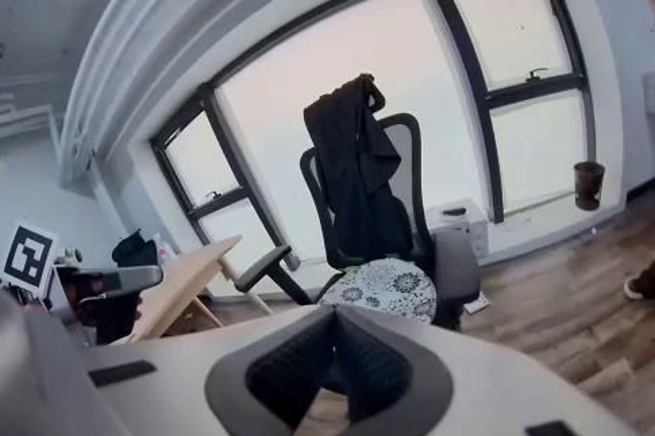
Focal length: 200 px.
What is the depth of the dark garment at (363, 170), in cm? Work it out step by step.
Real size ≈ 32.5 cm
Edges: (319, 182), (400, 161)
Size in pixels = √((400 - 319)² + (182 - 161)²) = 84 px
Distance from the camera = focal length · real size / size in pixels = 200 · 32.5 / 84 = 77.4 cm
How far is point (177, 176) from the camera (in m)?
1.76
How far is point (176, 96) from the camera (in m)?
1.20
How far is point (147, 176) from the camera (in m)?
1.52
